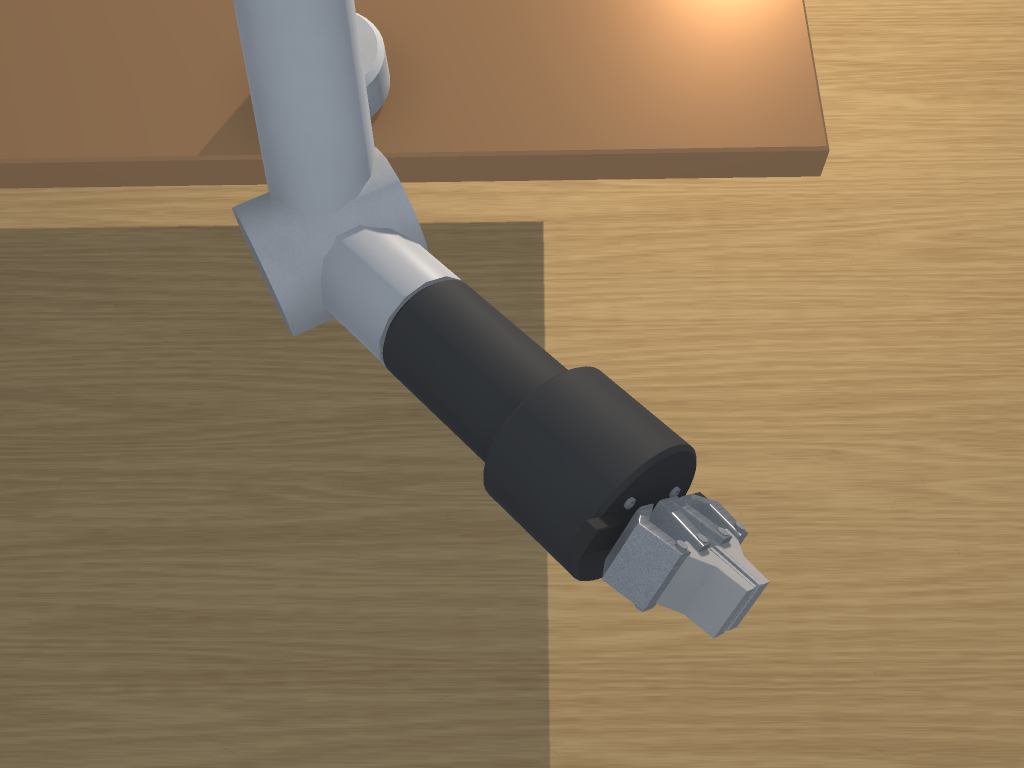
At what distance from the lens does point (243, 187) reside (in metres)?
1.551

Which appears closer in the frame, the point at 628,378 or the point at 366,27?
the point at 366,27

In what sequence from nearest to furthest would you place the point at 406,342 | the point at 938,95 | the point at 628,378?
the point at 406,342 < the point at 628,378 < the point at 938,95

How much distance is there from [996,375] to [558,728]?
0.712 m

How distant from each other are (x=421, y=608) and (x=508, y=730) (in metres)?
0.171

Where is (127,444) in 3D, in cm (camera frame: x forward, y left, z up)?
(136.6, 48.6, -7.6)

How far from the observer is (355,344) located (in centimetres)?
142.4

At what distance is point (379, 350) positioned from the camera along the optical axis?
0.464m

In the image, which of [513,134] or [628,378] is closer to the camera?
[513,134]

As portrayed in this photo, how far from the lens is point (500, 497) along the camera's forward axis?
42.0cm

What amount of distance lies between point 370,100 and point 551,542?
0.392 metres

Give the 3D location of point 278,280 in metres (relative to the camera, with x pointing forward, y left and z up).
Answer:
(0.473, 0.102, 0.045)

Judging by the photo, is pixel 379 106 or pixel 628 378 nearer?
pixel 379 106

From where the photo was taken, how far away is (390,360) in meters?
0.458

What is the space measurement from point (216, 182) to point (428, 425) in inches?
26.72

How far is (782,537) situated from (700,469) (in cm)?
12.6

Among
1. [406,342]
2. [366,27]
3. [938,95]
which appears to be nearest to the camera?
[406,342]

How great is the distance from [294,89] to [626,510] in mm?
223

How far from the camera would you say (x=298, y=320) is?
0.488 m

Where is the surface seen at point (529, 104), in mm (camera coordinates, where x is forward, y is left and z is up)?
(711, -12, 184)

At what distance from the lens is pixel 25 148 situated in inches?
27.79

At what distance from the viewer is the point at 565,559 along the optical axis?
402 mm

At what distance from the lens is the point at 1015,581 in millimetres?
1252
